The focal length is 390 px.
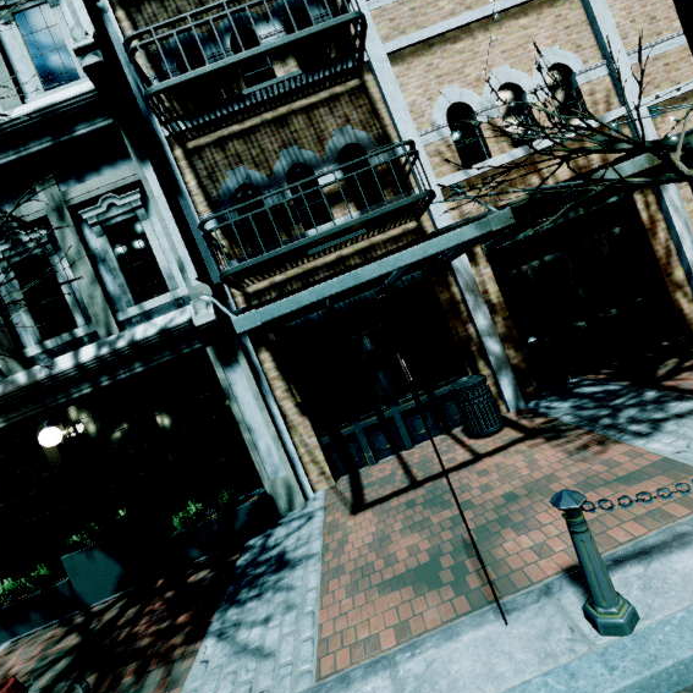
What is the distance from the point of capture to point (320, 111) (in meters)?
6.79

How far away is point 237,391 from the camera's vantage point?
6423 mm

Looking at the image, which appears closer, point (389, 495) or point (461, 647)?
point (461, 647)

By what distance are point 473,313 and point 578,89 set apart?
4.52 meters

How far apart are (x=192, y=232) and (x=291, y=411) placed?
3446mm

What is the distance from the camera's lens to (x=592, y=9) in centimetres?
679

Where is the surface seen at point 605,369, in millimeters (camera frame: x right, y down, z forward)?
(4706, 420, 7030)

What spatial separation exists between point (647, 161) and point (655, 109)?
14.4ft

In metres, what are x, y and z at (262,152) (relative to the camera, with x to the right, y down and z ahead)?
(-1.45, -3.36, 6.77)

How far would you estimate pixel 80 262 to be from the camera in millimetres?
6394

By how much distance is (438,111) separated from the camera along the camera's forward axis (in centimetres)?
685

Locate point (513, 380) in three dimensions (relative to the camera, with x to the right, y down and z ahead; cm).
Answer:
(294, 60, 681)

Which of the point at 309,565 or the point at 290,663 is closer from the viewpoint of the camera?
the point at 290,663

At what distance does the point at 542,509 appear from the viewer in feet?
12.8

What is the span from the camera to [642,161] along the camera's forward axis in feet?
13.1

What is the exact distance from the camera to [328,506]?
239 inches

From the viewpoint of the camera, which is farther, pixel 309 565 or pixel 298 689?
pixel 309 565

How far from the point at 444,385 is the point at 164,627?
530 centimetres

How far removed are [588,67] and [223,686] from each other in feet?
33.3

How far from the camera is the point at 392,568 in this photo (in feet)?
12.9

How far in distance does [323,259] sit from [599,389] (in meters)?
5.00

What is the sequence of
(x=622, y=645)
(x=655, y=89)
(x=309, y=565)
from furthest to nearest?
(x=655, y=89) → (x=309, y=565) → (x=622, y=645)

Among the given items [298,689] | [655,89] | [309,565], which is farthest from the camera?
[655,89]
